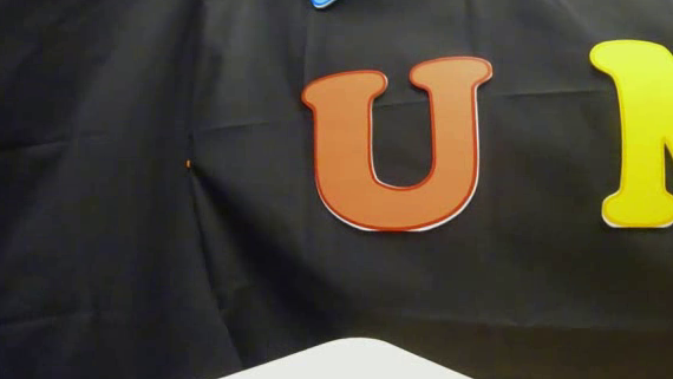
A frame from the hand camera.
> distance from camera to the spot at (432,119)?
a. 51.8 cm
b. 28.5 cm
a
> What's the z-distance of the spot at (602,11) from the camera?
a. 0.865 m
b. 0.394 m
b
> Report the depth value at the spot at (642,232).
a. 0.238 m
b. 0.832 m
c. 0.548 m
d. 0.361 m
d
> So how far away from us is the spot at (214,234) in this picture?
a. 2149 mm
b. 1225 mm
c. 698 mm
c
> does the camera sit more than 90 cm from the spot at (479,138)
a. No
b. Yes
a
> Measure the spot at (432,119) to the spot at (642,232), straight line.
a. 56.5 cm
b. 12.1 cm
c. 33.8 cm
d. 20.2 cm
c
